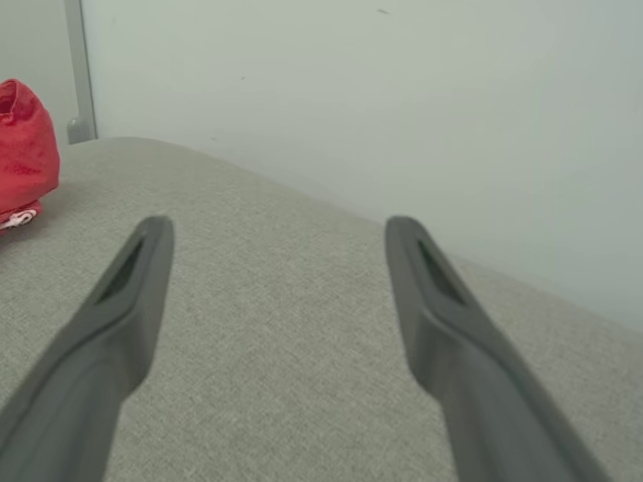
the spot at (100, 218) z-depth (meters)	0.43
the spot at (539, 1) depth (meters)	0.48
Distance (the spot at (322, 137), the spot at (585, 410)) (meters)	0.45
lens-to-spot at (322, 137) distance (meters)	0.67
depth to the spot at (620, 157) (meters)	0.49
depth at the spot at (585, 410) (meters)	0.31
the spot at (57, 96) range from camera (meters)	0.92
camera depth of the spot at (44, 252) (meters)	0.38
